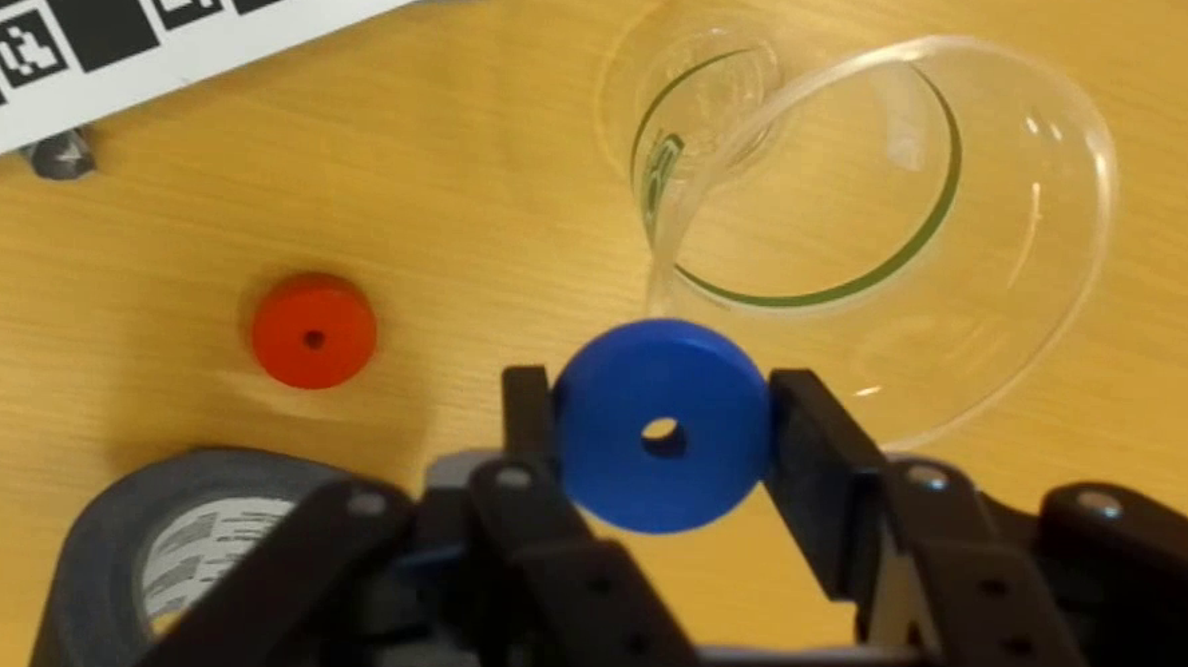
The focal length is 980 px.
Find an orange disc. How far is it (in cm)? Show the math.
Location: (316, 329)
Edge pixels: (252, 331), (376, 331)
Size in the image = 376 - 252 = 124 px
Real size: about 3.7 cm
Distance from the camera = focal length * real size / size in the image = 980 * 3.7 / 124 = 29.2 cm
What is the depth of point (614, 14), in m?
0.269
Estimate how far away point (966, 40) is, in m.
0.278
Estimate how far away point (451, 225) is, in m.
0.295
